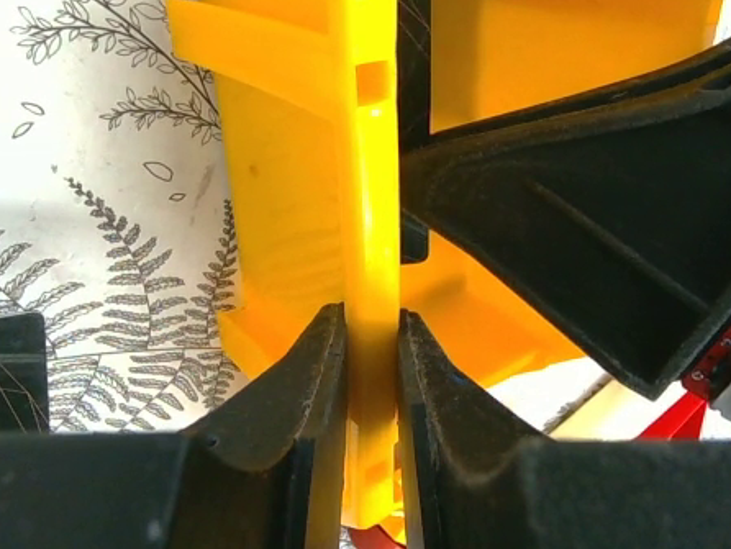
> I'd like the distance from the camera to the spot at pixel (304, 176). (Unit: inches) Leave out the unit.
5.6
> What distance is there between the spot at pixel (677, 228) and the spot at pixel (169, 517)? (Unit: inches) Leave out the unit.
4.8
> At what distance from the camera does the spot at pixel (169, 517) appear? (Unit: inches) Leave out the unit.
1.3
